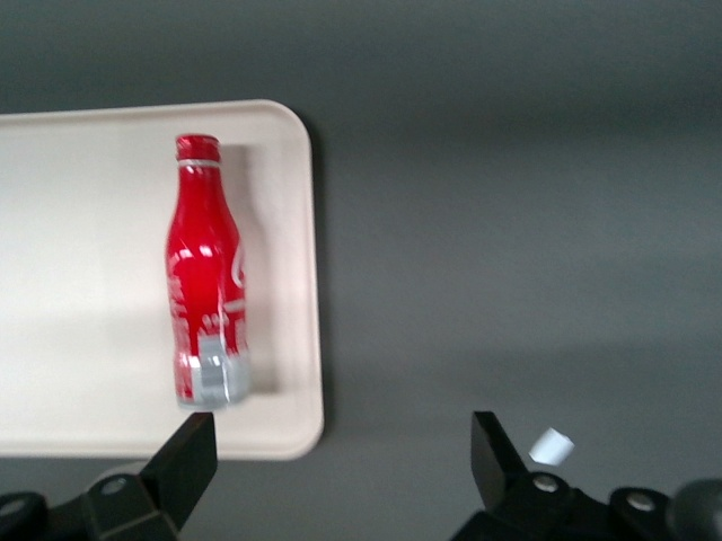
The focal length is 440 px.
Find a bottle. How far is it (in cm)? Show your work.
Location: (204, 248)
Endpoints: (167, 274), (241, 270)
Size in pixels = sqrt((241 - 167)^2 + (274 - 270)^2) = 74 px
Real size: about 4.6 cm
Depth = focal length * real size / size in pixels = 440 * 4.6 / 74 = 27.4 cm
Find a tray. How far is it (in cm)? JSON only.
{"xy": [88, 177], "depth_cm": 33.4}
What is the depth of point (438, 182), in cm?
31.7
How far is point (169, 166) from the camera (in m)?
0.329
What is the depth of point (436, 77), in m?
0.310
